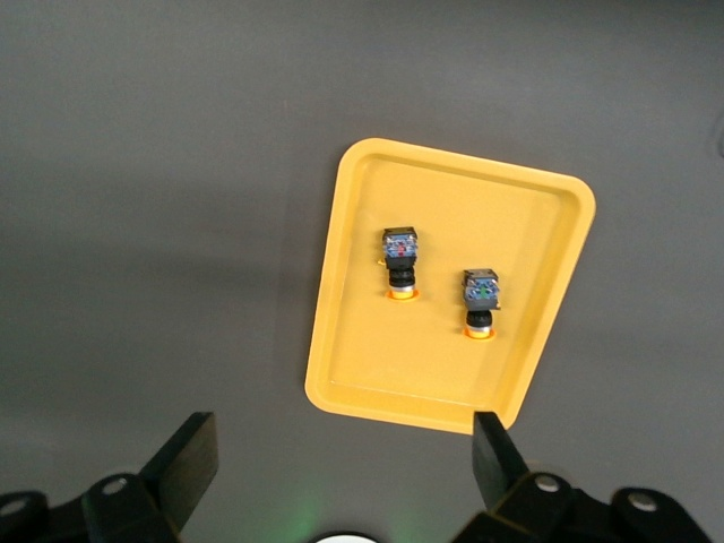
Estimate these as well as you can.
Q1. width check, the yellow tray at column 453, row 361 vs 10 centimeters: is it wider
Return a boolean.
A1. true

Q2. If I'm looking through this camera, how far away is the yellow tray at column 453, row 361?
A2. ~0.545 meters

